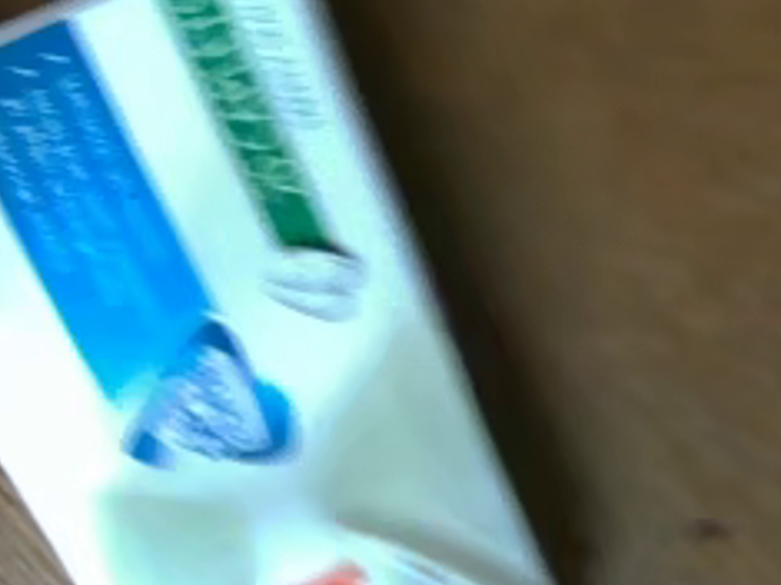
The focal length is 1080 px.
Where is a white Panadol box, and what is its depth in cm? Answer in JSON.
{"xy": [104, 181], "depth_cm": 11.1}
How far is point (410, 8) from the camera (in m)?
0.140
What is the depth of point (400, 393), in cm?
12.4
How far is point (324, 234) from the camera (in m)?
0.116
